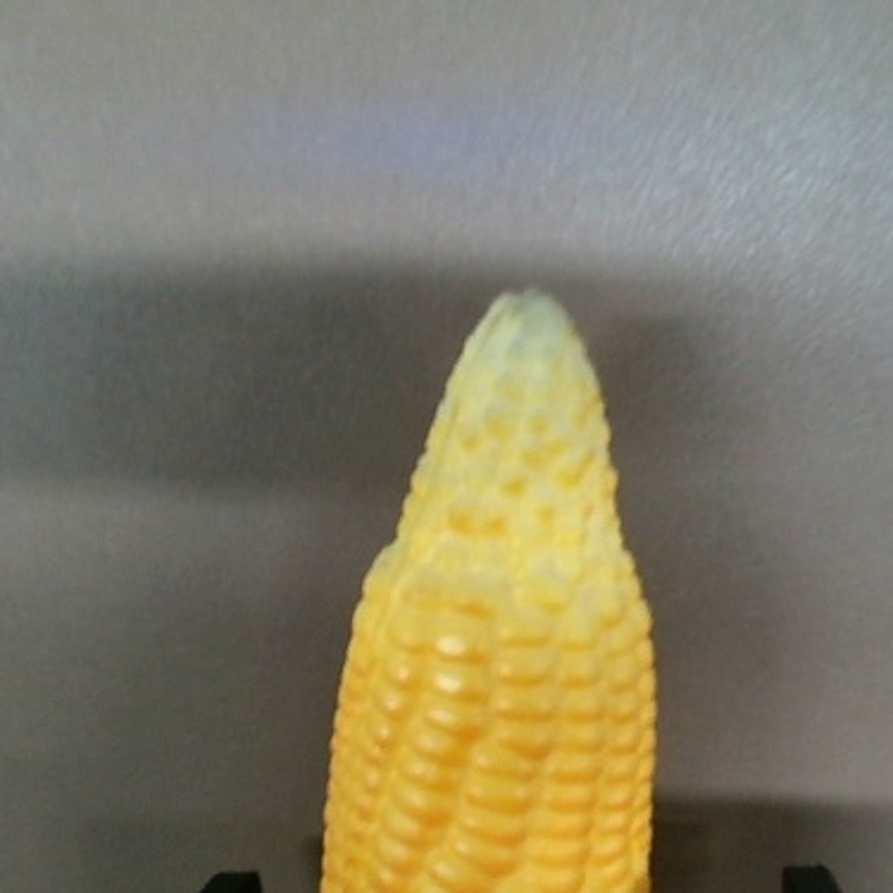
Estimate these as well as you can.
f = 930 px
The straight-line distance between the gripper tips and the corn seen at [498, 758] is 6.7 cm.
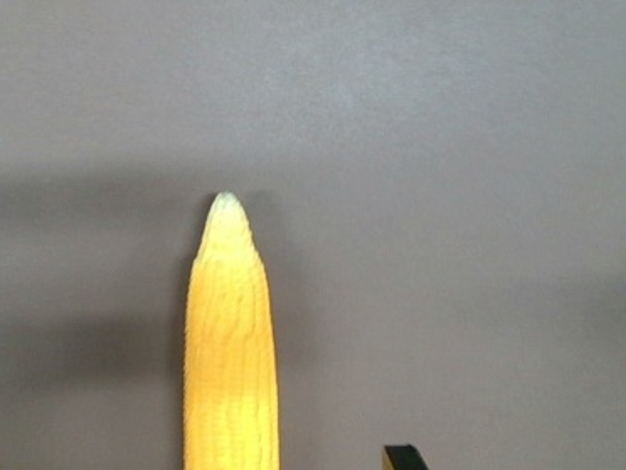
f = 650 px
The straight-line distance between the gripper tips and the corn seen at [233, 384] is 15.1 cm.
